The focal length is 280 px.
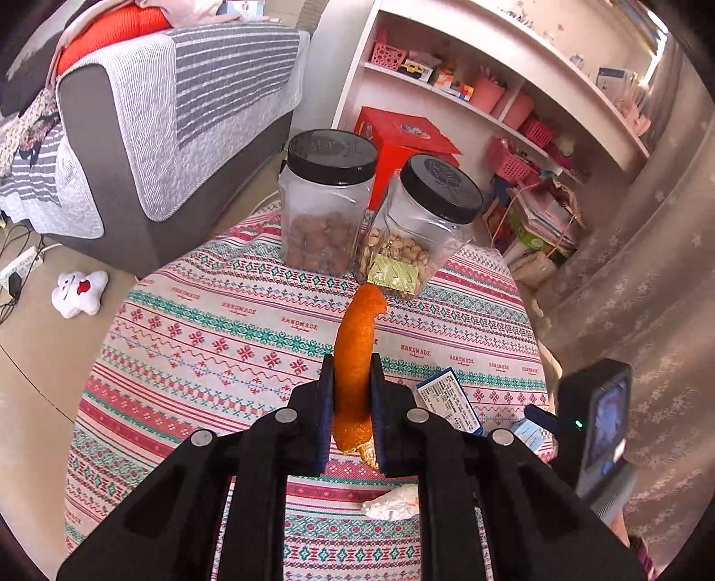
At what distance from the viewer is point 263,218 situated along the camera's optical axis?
1.325 ft

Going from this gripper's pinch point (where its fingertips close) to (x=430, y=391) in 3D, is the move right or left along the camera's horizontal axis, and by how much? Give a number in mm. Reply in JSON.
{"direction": "right", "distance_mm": 85}

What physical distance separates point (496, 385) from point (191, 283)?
41.9cm

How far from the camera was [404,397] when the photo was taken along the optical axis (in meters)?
0.088

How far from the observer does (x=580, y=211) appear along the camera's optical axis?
0.682 meters

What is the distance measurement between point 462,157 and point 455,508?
1232 mm

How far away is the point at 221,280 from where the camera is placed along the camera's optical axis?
12.34 inches

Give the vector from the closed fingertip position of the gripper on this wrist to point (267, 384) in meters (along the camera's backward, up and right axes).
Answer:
(-0.122, -0.053, -0.084)

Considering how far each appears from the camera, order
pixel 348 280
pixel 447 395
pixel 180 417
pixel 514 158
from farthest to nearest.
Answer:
pixel 514 158, pixel 348 280, pixel 447 395, pixel 180 417

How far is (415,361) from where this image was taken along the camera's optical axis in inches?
12.51

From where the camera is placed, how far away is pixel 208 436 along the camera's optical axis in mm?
63

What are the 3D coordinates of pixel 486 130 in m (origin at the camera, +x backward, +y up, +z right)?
(-0.872, 0.669, 0.544)

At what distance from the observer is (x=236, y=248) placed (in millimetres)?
357

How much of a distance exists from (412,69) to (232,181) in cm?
65.2

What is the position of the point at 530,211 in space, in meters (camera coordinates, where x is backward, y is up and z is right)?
(-0.734, 0.276, 0.583)

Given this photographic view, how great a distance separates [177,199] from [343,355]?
47.1cm

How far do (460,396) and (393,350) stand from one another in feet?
0.320

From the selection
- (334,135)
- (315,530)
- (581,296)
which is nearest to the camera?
(315,530)

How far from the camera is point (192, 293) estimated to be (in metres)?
0.282

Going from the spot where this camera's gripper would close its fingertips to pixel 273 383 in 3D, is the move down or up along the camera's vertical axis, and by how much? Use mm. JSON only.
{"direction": "down", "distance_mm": 52}

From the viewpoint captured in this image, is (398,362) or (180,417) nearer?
(180,417)

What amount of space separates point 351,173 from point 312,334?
17.2 centimetres

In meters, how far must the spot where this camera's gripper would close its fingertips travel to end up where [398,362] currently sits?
0.193

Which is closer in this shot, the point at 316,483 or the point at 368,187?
the point at 316,483

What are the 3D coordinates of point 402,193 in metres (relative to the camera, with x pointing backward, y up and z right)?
(-0.252, 0.099, 0.049)

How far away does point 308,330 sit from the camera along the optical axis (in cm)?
29.8

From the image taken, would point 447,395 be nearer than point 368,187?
No
